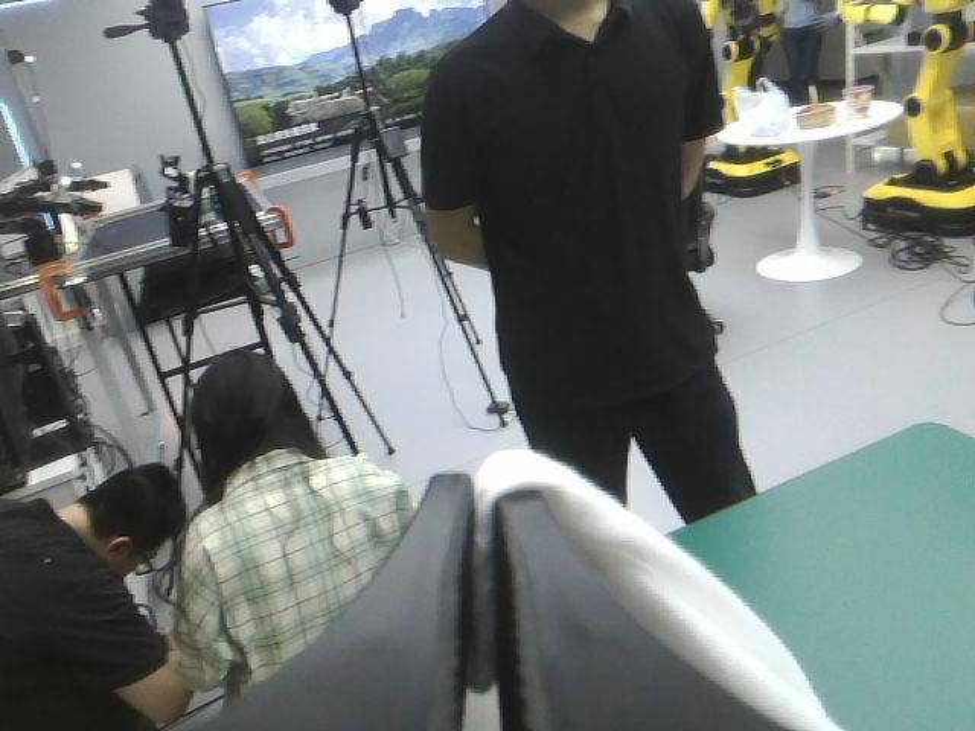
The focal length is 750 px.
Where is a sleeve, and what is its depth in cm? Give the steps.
Pixel: (448, 159)
Edge pixels: (442, 60), (451, 209)
Size in the image = √((451 - 442)² + (209 - 60)²) = 149 px
Real size ≈ 20.3 cm
Depth = focal length · real size / size in the image = 750 · 20.3 / 149 = 102.2 cm
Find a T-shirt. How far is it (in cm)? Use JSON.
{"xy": [556, 133], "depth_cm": 101.5}
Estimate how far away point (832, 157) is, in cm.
520.1
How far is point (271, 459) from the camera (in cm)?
114.5
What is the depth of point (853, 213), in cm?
423.2
